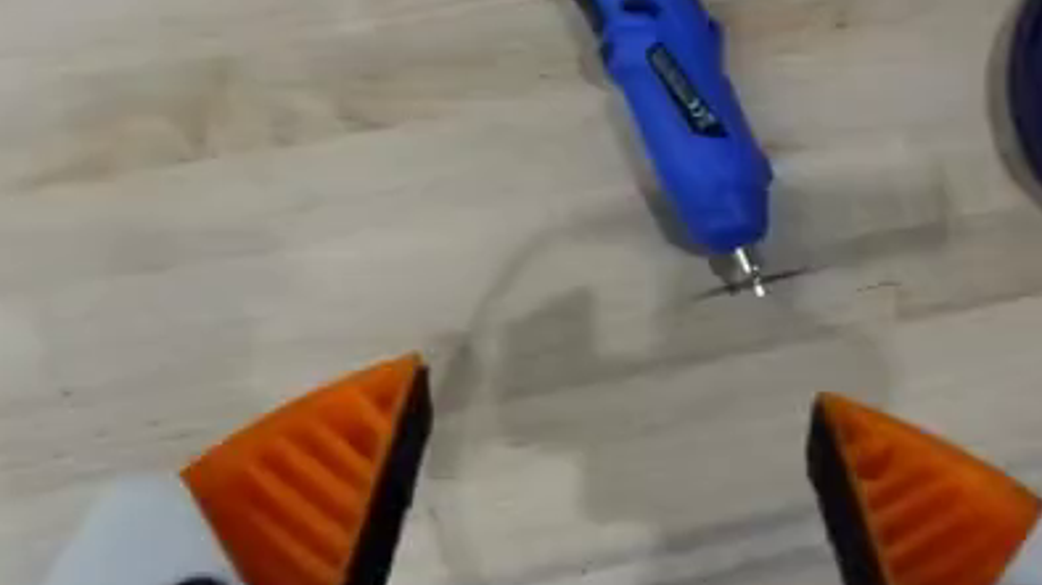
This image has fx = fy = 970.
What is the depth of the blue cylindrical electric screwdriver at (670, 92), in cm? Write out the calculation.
Real span ≈ 4.4 cm
Endpoints: (632, 112), (722, 68)
Span in the image = √((722 − 632)² + (112 − 68)²) = 100 px
Depth = focal length × real span / span in the image = 970 × 4.4 / 100 = 42.7 cm
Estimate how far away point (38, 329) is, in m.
0.444
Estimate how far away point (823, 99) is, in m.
0.468
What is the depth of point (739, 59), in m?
0.465
